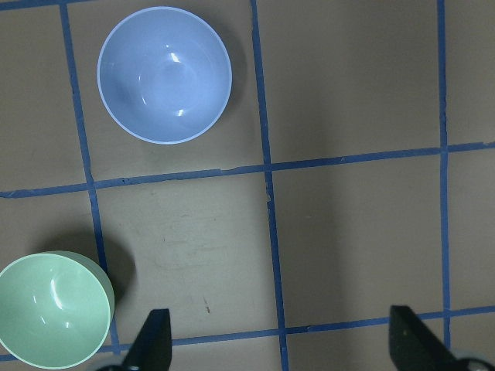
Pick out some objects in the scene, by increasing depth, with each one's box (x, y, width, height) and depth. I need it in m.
blue bowl: [97, 7, 135, 137]; 0.462 m
green cup: [0, 251, 114, 118]; 0.498 m

